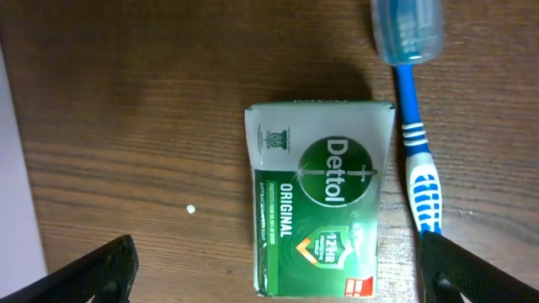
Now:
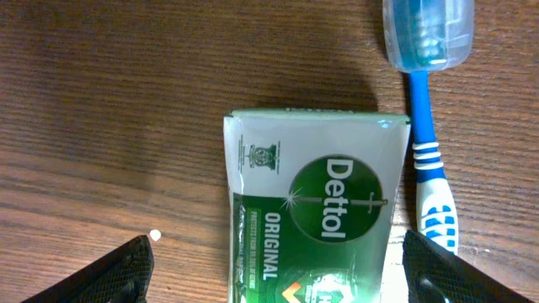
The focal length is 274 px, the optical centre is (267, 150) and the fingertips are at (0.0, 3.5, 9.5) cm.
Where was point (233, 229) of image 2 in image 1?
[256, 198]
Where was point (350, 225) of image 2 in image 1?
[348, 191]
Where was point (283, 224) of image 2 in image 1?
[294, 192]
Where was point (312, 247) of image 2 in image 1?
[318, 209]
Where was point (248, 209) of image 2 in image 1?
[267, 181]
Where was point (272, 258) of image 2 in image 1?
[287, 220]
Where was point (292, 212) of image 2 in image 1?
[301, 182]
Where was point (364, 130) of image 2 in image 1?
[355, 116]
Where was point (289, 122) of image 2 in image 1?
[296, 112]
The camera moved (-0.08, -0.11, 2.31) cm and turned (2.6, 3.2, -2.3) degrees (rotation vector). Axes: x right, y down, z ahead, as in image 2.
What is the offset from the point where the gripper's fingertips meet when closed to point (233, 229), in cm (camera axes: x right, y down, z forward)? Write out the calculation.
In image 1: (256, 198)
Lens distortion: small
Without the rotation = (256, 198) rotated by (-2.6, -3.2, 2.3) degrees = (238, 210)
Parallax in y = 210 - 229 = -19 px
Pixels from centre = 210 - 150 = 60 px
Depth = (focal length * move down - pixels from centre * move ahead) / parallax = (274 * (-0.11) - 60 * 2.31) / (-19) = (-30.14 - 138.6) / (-19) = -168.74 / (-19) = 8.9 cm
Right of the camera = (x - centre x) * depth / focal length = (233 - 267) * 8.9 / 274 = -1.1 cm
Down from the camera = (y - centre y) * depth / focal length = (229 - 150) * 8.9 / 274 = 2.6 cm
From the fingertips = (right, down, depth) - fingertips = (-1.1, 2.6, 8.9) - (0.0, 3.5, 9.5) = (-1.1, -0.9, -0.6) cm
Between the fingers? maybe
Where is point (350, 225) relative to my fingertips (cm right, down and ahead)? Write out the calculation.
In image 1: (348, 191)
Lens distortion: small
Without the rotation = (348, 191) rotated by (-2.6, -3.2, 2.3) degrees = (330, 206)
Parallax in x = 330 - 350 = -20 px
Pixels from centre = 330 - 267 = 63 px
Depth = (focal length * move right - pixels from centre * move ahead) / parallax = (274 * (-0.08) - 63 * 2.31) / (-20) = (-21.92 - 145.53) / (-20) = -167.45 / (-20) = 8.4 cm
Right of the camera = (x - centre x) * depth / focal length = (350 - 267) * 8.4 / 274 = 2.5 cm
Down from the camera = (y - centre y) * depth / focal length = (225 - 150) * 8.4 / 274 = 2.3 cm
From the fingertips = (right, down, depth) - fingertips = (2.5, 2.3, 8.4) - (0.0, 3.5, 9.5) = (2.5, -1.2, -1.1) cm
Between the fingers? maybe
